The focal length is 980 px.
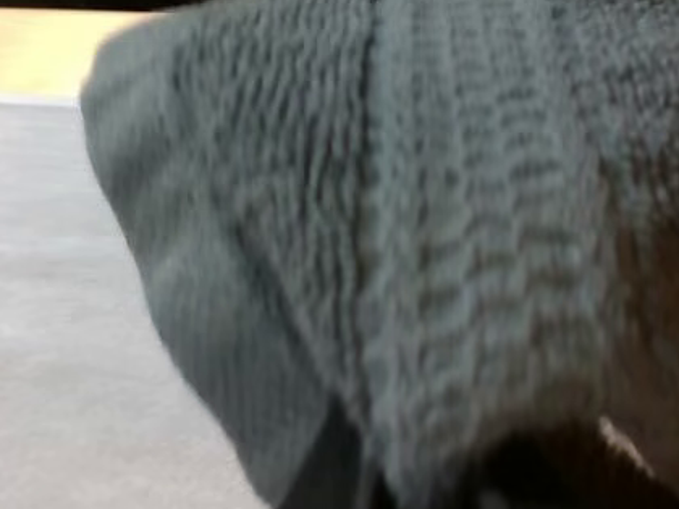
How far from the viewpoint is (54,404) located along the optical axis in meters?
0.317

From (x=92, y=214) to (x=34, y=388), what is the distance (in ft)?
0.198

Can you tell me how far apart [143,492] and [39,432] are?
4.0 cm

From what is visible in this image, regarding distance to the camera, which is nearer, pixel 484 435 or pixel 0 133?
pixel 484 435

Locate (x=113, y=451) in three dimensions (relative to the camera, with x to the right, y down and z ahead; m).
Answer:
(-0.069, 0.061, 0.308)

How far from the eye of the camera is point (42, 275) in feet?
1.092

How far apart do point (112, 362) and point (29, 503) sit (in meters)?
0.048

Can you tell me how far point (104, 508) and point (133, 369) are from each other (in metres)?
0.042

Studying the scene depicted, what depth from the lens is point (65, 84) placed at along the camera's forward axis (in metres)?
0.356

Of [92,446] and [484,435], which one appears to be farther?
[92,446]

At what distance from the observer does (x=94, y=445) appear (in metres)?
0.310

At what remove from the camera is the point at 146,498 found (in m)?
0.302

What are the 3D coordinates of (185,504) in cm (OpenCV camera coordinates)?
(-4.6, 7.5, 29.9)

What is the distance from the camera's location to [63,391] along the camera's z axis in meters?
0.318

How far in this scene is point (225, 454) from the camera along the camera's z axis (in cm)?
30.2

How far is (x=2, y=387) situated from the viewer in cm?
32.3

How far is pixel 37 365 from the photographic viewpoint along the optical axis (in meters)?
0.323

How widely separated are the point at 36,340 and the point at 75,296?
0.060 ft

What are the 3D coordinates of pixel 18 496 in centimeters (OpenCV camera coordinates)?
(-9.8, 7.4, 31.0)
